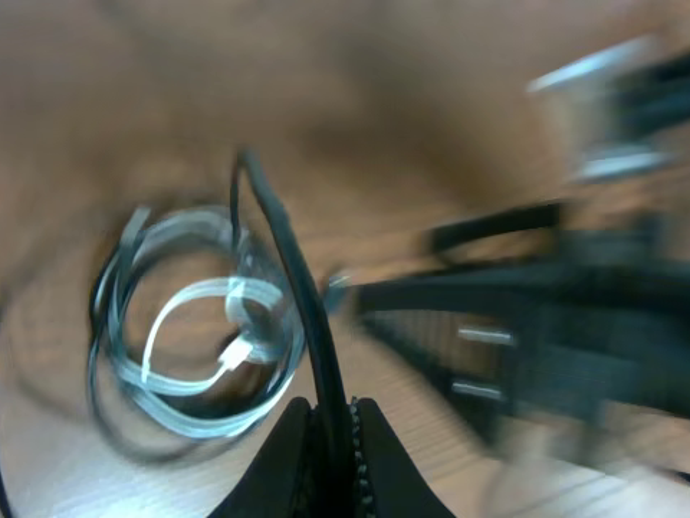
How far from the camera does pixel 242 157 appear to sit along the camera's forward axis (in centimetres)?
35.6

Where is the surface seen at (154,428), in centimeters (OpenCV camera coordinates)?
(-12.4, 11.0, 30.0)

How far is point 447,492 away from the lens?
396mm

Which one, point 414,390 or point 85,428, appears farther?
point 414,390

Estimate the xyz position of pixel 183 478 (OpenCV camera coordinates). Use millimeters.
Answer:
(-107, 144, 303)

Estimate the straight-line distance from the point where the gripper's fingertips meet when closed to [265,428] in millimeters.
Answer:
260

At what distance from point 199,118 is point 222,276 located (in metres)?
0.12

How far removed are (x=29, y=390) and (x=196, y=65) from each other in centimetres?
25.0

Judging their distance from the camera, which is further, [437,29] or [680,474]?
[680,474]

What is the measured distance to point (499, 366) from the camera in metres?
0.15

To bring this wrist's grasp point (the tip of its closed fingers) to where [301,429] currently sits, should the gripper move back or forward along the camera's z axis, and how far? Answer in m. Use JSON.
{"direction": "back", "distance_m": 0.017}

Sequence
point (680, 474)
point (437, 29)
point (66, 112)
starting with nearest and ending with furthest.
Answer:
point (66, 112) → point (437, 29) → point (680, 474)

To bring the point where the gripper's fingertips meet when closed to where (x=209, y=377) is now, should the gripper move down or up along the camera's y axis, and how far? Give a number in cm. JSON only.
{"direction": "down", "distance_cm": 4.8}

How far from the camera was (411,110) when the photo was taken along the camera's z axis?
1.452ft

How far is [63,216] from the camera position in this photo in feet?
0.96

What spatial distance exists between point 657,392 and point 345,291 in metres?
0.25

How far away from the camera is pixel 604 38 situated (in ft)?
2.02

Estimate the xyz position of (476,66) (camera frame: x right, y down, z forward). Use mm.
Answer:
(138, -202, 493)

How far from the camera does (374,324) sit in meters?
0.18

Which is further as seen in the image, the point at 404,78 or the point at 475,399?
the point at 404,78

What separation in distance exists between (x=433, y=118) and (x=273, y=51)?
0.539 ft

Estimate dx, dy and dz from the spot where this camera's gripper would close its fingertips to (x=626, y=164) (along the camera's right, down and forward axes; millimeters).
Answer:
(91, -63, 52)

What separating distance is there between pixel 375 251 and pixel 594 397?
0.26 m

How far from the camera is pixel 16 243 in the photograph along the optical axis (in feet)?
0.92

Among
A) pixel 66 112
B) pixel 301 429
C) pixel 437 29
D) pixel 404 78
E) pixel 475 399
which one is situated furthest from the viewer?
pixel 437 29

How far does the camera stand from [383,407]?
14.97 inches

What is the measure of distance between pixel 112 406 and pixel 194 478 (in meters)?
0.07
